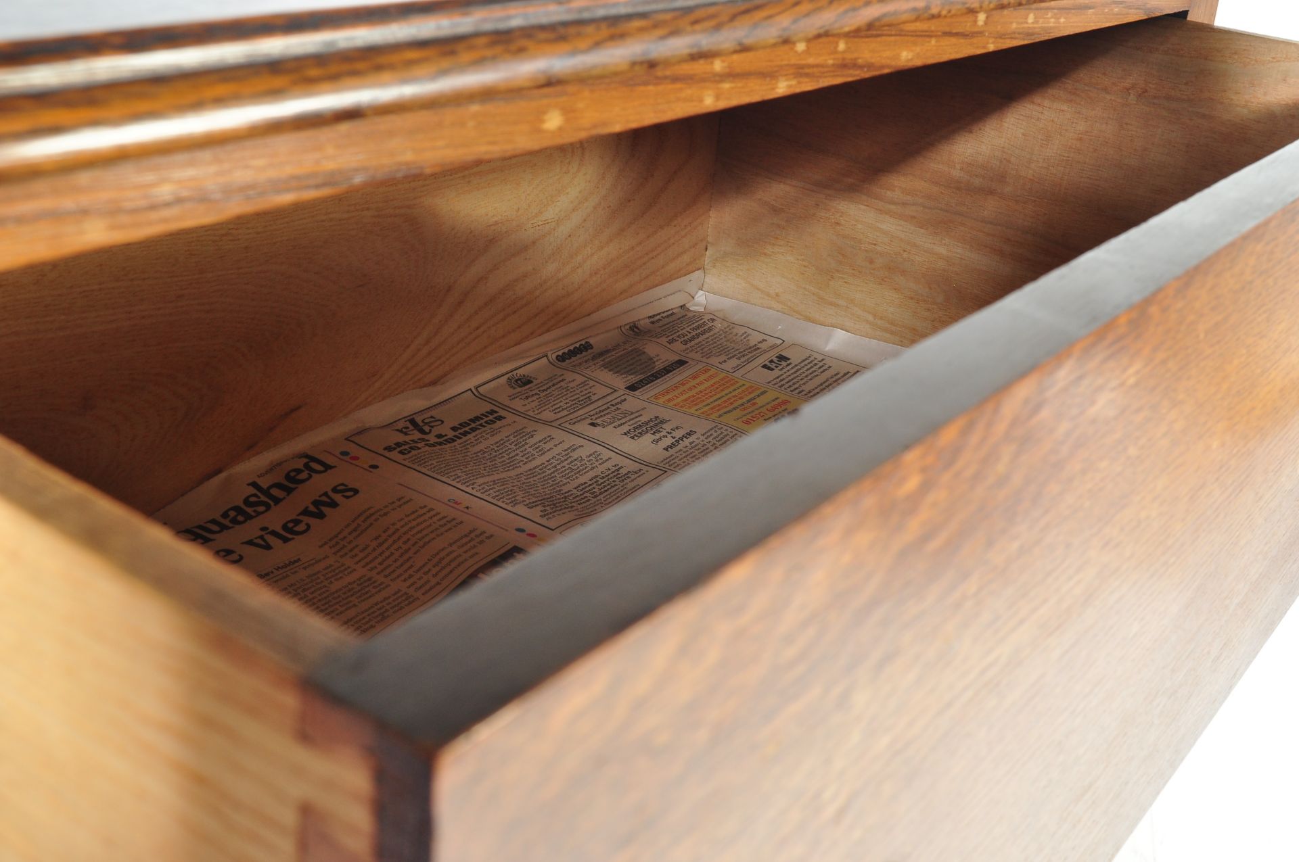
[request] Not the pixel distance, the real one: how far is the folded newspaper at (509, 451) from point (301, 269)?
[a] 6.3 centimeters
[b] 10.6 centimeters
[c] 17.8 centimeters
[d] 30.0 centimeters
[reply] c
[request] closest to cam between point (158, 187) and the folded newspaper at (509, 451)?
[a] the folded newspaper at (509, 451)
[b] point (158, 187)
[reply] b
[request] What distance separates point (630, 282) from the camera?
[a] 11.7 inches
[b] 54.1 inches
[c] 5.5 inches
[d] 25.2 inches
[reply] b
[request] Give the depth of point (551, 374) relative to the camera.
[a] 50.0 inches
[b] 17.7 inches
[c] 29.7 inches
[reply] a
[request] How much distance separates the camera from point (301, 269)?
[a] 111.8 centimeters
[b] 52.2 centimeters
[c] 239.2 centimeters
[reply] a
